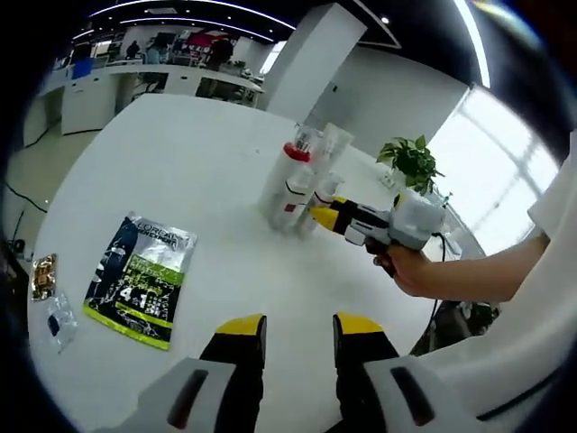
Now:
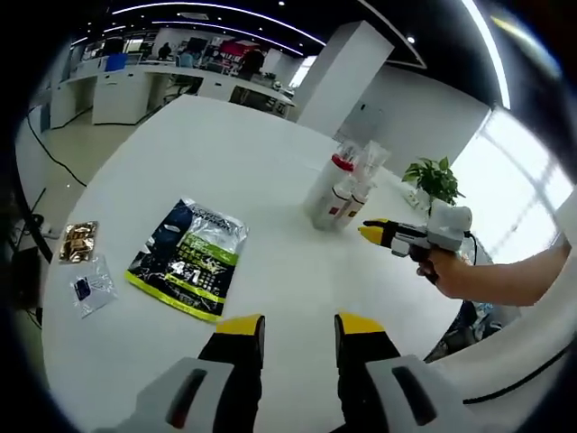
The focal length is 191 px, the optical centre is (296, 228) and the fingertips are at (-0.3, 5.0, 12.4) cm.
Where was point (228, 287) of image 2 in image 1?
[175, 309]
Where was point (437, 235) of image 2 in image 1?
[401, 233]
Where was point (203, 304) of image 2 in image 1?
[152, 330]
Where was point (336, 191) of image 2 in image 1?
[290, 186]
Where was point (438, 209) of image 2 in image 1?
[407, 204]
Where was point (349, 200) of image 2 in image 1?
[307, 194]
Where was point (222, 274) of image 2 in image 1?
[168, 296]
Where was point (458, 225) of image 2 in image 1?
[427, 226]
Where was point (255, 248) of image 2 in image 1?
[203, 260]
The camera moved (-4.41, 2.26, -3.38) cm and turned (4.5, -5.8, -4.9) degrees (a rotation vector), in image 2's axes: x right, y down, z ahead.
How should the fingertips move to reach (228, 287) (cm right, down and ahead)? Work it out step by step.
Same point in image 1: (175, 309)
Lens distortion: too large to triangulate
Depth by eye ≈ 20.0 cm
Right of the camera ≈ -7.8 cm
Down from the camera ≈ 6.6 cm
From the fingertips = (right, down, depth) − fingertips = (-7.8, 6.6, 20.0) − (-0.3, 5.0, 12.4) = (-7.5, 1.6, 7.6) cm
Between the fingers? no
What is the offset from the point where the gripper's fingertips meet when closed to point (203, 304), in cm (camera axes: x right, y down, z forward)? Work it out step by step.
Same point in image 1: (152, 330)
Lens distortion: too large to triangulate
Depth by eye ≈ 17.1 cm
Right of the camera ≈ -9.8 cm
Down from the camera ≈ 7.9 cm
From the fingertips = (right, down, depth) − fingertips = (-9.8, 7.9, 17.1) − (-0.3, 5.0, 12.4) = (-9.5, 2.9, 4.7) cm
Between the fingers? no
